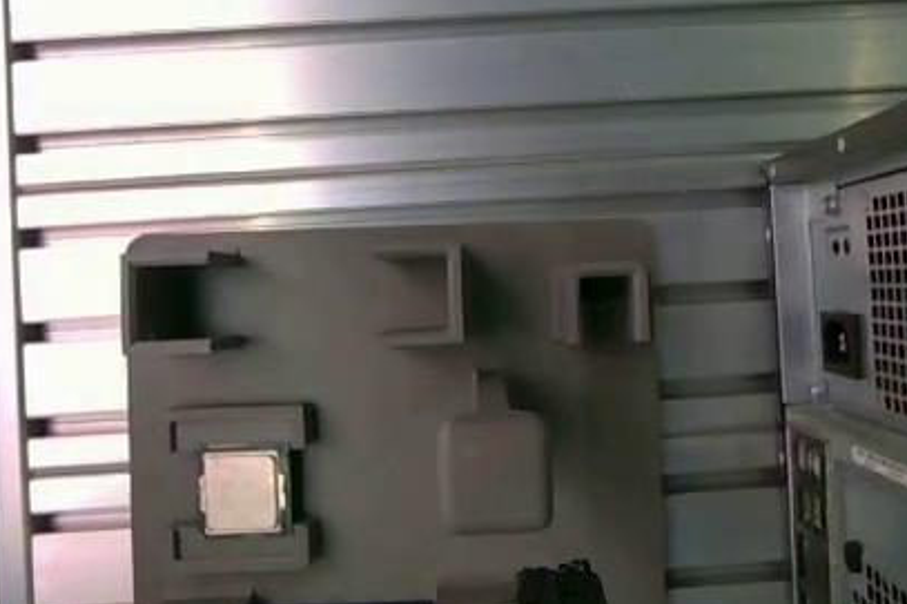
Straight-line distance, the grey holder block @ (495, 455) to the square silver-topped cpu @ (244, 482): 6.5 inches.
